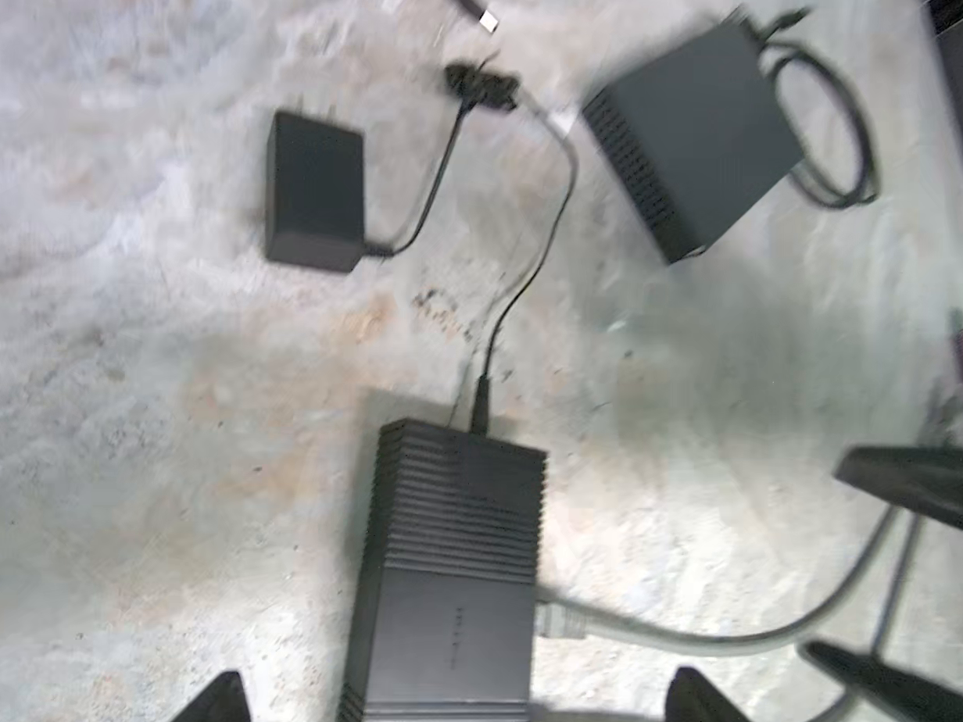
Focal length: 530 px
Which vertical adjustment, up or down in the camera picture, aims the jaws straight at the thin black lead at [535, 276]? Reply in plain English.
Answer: In this camera frame, the fingers aim at the thin black lead at [535, 276] once they move up.
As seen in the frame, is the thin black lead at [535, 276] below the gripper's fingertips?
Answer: No.
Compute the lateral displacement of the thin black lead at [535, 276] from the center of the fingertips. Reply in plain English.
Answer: Measured left/right from the fingertips, the thin black lead at [535, 276] sits 4.3 cm to the right.
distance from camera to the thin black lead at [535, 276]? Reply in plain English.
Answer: The thin black lead at [535, 276] appears at a camera distance of 26.5 cm.
